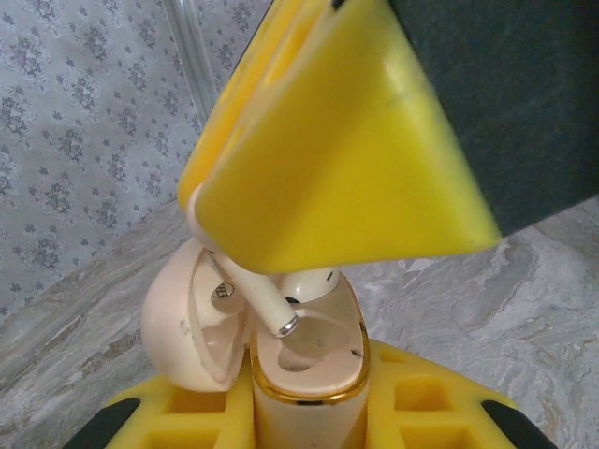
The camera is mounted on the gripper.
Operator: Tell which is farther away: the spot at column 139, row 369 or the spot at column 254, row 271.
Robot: spot at column 139, row 369
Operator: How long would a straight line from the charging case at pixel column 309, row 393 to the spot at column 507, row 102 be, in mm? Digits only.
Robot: 48
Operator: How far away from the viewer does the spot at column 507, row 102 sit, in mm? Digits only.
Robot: 39
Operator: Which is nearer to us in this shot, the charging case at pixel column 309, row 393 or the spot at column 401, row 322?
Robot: charging case at pixel column 309, row 393
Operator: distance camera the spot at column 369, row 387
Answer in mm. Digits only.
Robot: 63
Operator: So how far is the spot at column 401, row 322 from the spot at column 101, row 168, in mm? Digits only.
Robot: 549
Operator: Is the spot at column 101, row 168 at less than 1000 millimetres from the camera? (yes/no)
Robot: yes
